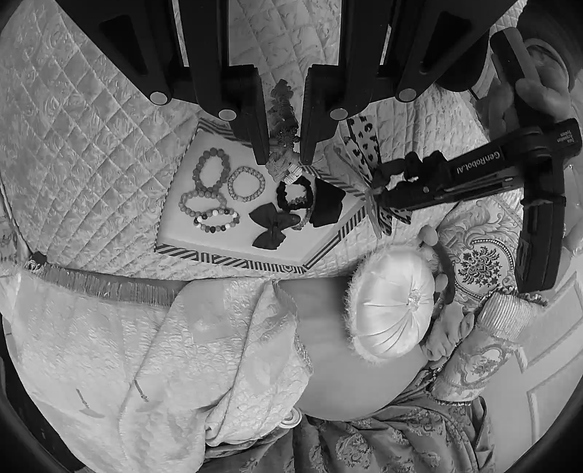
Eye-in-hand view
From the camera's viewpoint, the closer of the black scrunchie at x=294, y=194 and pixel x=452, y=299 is the black scrunchie at x=294, y=194.
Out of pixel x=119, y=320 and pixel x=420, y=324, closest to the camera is pixel x=119, y=320.
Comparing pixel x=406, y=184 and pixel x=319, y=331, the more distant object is pixel x=319, y=331.
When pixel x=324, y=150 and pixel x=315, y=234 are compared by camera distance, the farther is pixel x=315, y=234.
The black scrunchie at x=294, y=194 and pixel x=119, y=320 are 16.9 inches apart.
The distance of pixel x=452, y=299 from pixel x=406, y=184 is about 30.9 inches.
